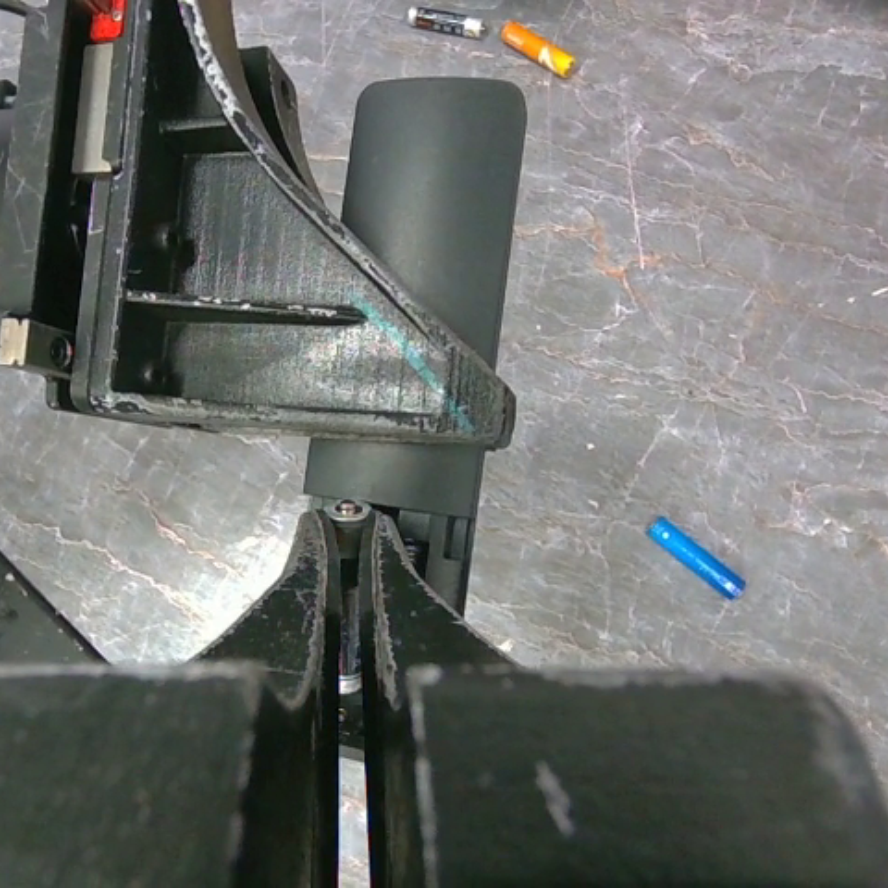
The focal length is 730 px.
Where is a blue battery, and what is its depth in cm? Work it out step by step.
Position in the image: (666, 535)
Opposite edges: (653, 524), (741, 594)
Span in the image = √((741 - 653)² + (594 - 524)²) = 112 px
Actual span ≈ 4.4 cm
Distance from the camera = focal length · actual span / span in the image = 730 · 4.4 / 112 = 28.7 cm
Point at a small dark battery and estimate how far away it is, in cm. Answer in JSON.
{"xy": [478, 32], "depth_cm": 39.1}
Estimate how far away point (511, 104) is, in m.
0.15
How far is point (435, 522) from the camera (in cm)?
15.2
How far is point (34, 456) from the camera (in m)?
0.38
